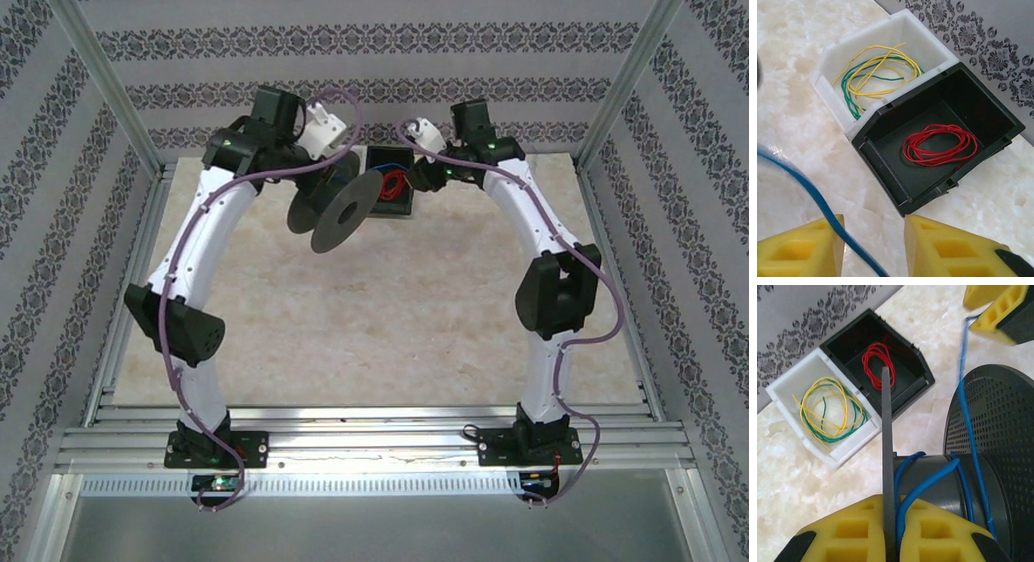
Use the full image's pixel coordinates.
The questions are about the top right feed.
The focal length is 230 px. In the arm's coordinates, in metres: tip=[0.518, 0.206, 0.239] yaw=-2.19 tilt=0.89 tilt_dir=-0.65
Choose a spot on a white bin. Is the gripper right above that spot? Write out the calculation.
White bin: at (828, 67)
Going straight down, the gripper lands at: (867, 239)
Gap right in the image ≈ -0.061 m
Gap up in the image ≈ 0.230 m
Image right, in the arm's axes = (cos(yaw), sin(yaw)) = (cos(-2.19), sin(-2.19)) = (-0.580, -0.814)
Image up, in the arm's axes = (-sin(yaw), cos(yaw)) = (0.814, -0.580)
Move = gap right × image right + gap up × image up = -0.061 × (-0.580, -0.814) + 0.230 × (0.814, -0.580) = (0.223, -0.084) m
Goal = tip + move = (0.518, 0.206) + (0.223, -0.084) = (0.741, 0.122) m
Length of the move = √(0.223² + (-0.084)²) = 0.238 m
Lined up (within 0.02 m)? 0.238 ≥ 0.02, so no
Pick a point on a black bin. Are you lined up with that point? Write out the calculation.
Black bin: at (879, 155)
Going straight down, the gripper lands at: (867, 239)
Gap right in the image ≈ 0.015 m
Gap up in the image ≈ 0.096 m
Image right, in the arm's axes = (cos(yaw), sin(yaw)) = (cos(-2.19), sin(-2.19)) = (-0.580, -0.814)
Image up, in the arm's axes = (-sin(yaw), cos(yaw)) = (0.814, -0.580)
Move = gap right × image right + gap up × image up = 0.015 × (-0.580, -0.814) + 0.096 × (0.814, -0.580) = (0.069, -0.068) m
Goal = tip + move = (0.518, 0.206) + (0.069, -0.068) = (0.587, 0.138) m
Length of the move = √(0.069² + (-0.068)²) = 0.097 m
Lined up (within 0.02 m)? 0.097 ≥ 0.02, so no
